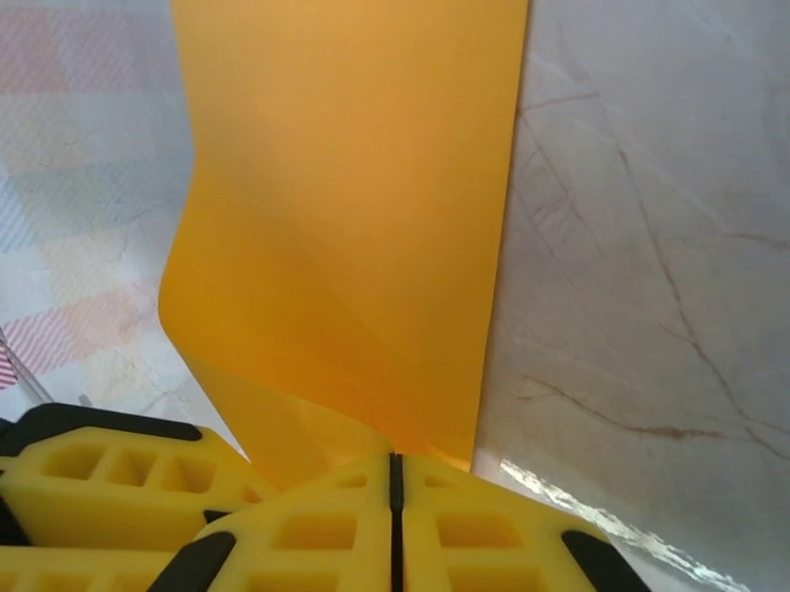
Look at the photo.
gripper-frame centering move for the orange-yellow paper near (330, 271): 1.5 centimetres to the left; 3.0 centimetres up
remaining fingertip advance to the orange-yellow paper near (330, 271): 3.2 centimetres
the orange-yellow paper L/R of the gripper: Left
